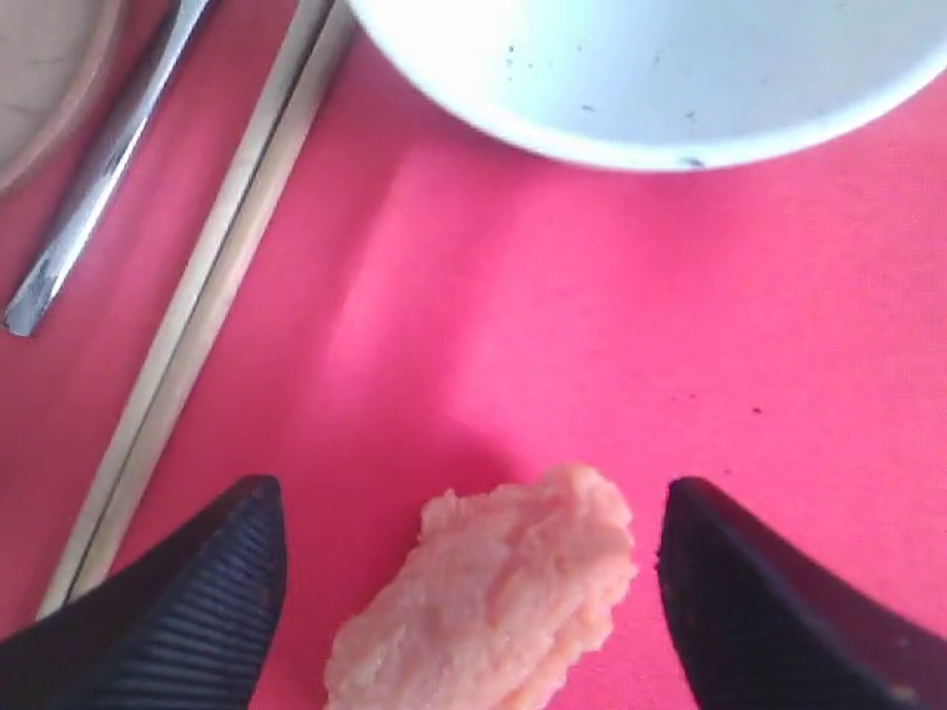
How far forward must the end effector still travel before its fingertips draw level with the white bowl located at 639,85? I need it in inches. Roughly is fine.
3 inches.
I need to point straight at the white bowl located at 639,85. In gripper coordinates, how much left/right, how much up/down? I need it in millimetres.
Right: 38 millimetres; up: 67 millimetres.
